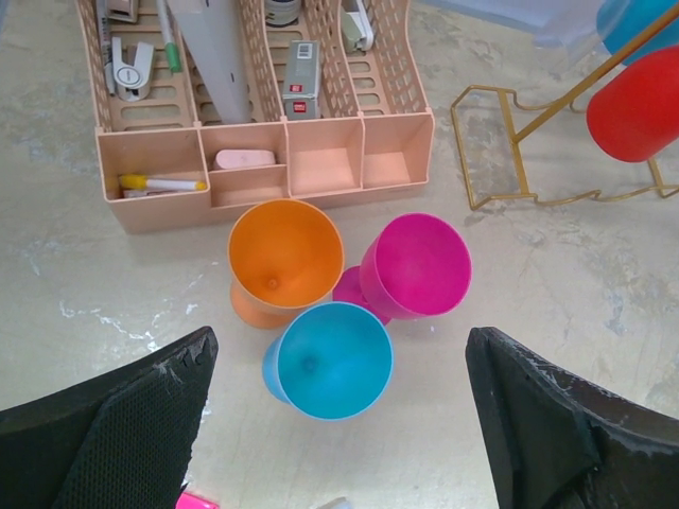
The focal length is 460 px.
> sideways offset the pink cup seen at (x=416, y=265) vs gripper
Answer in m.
right by 0.047
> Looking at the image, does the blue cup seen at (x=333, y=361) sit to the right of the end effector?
no
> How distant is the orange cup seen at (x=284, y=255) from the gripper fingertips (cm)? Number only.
27.0
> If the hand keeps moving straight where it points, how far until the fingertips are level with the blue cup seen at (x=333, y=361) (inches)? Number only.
4.9
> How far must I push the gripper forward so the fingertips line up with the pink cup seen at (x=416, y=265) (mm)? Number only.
205
